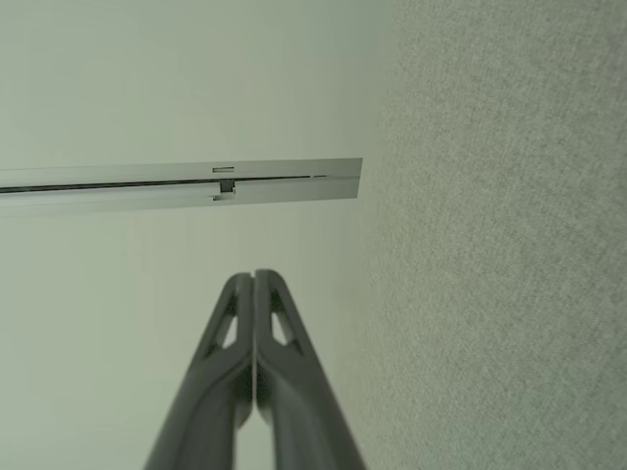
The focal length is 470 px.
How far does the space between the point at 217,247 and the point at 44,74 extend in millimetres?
396

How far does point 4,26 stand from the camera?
1.961 ft

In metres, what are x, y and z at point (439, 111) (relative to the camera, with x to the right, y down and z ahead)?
(0.068, -0.068, 0.274)

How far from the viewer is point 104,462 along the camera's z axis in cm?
107.5

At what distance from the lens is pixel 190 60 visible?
67.4 centimetres

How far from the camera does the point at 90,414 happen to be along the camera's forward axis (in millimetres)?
986

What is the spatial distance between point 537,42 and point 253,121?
22.88 inches

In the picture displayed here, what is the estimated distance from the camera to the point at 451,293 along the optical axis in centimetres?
26.4

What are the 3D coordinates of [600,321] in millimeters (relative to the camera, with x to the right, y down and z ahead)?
(96, 29, 173)

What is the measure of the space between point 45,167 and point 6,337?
38.4cm

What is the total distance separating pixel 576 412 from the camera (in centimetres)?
18.4

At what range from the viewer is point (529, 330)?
0.21m

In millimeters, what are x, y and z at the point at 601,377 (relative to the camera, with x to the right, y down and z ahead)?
(97, 49, 173)

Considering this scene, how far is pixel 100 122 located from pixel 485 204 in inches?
24.88

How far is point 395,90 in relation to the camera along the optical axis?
0.34 meters

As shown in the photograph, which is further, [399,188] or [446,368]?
[399,188]

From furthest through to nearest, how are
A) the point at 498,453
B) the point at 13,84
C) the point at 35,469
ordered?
1. the point at 35,469
2. the point at 13,84
3. the point at 498,453

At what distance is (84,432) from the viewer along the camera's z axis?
1013 mm

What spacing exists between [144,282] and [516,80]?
767mm

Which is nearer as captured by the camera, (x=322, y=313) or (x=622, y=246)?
(x=622, y=246)

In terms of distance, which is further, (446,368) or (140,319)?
(140,319)

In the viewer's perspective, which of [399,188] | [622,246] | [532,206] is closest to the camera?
[622,246]

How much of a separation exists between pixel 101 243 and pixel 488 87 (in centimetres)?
72.6
